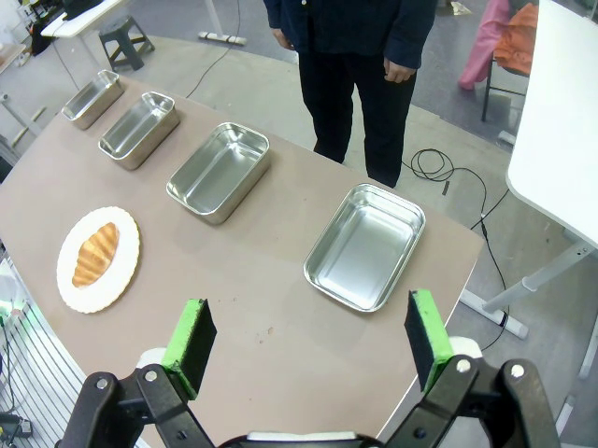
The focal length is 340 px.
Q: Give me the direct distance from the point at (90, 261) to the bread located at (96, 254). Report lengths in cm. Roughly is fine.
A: My estimate is 2 cm.
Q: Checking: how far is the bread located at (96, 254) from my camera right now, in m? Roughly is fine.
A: Roughly 0.55 m.
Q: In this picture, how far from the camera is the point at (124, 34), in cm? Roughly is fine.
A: 222 cm from the camera.
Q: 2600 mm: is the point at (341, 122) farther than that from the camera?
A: No.
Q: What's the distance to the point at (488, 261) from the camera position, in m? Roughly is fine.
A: 1.35 m from the camera.
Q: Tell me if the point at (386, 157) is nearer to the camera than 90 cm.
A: No.
